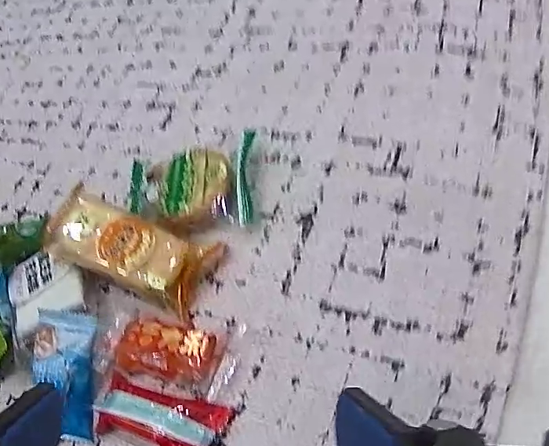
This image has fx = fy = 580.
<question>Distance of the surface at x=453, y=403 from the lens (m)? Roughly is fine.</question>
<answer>0.23 m</answer>
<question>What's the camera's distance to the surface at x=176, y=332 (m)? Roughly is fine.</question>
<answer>0.27 m</answer>
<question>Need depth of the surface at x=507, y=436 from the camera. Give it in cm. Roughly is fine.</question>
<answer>22 cm</answer>
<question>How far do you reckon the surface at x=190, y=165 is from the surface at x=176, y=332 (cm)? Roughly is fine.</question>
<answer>10 cm</answer>
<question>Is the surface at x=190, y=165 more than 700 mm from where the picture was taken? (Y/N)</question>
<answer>N</answer>
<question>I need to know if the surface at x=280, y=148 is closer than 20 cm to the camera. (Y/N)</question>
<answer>N</answer>
